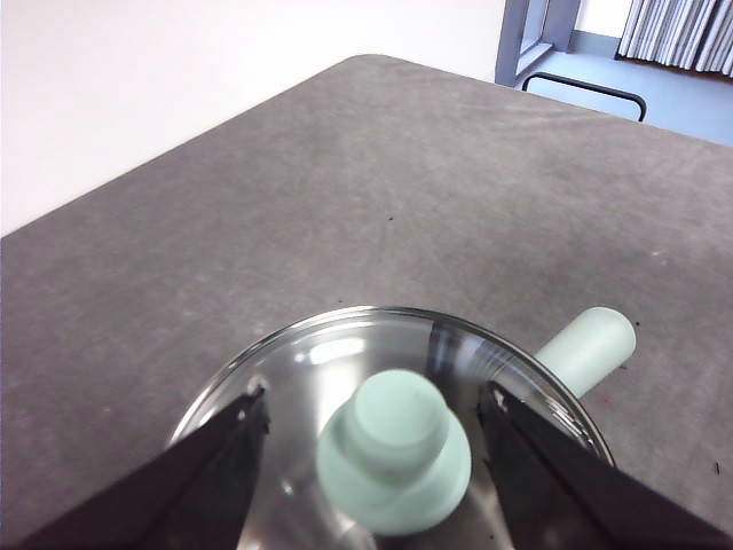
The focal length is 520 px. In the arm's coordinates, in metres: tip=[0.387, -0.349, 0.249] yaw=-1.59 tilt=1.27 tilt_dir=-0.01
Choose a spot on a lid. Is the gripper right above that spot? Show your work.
Lid: at (393, 450)
Where the gripper would land: (386, 508)
Offset right in the image ≈ 0.003 m
Offset up in the image ≈ 0.007 m
Image right, in the arm's axes = (cos(yaw), sin(yaw)) = (cos(-1.59), sin(-1.59)) = (-0.019, -1.000)
Image up, in the arm's axes = (-sin(yaw), cos(yaw)) = (1.000, -0.019)
Move = offset right × image right + offset up × image up = 0.003 × (-0.019, -1.000) + 0.007 × (1.000, -0.019) = (0.007, -0.003) m
New position = tip + move = (0.387, -0.349) + (0.007, -0.003) = (0.394, -0.352) m
Length of the move = √(0.007² + (-0.003)²) = 0.008 m
Lined up (within 0.02 m)? 0.008 < 0.02, so yes
